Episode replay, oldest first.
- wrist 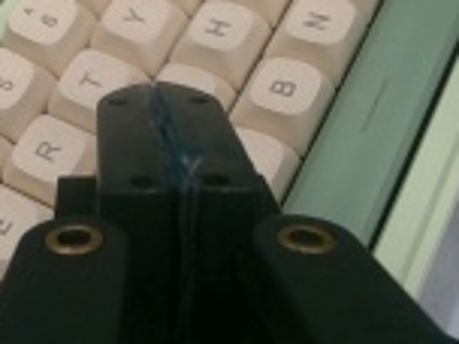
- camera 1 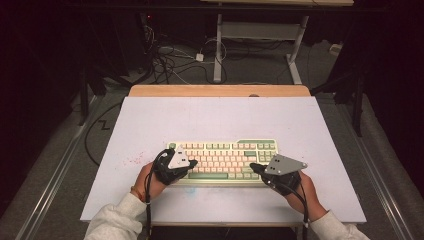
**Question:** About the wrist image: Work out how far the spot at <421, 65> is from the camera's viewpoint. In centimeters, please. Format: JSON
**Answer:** {"result_cm": 14.3}

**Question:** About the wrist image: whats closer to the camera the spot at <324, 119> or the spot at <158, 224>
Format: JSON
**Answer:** {"result": "spot at <158, 224>"}

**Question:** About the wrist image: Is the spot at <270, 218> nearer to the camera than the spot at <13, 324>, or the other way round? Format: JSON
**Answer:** {"result": "spot at <13, 324>"}

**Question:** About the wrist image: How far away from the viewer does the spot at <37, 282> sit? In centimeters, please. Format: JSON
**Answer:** {"result_cm": 6.8}

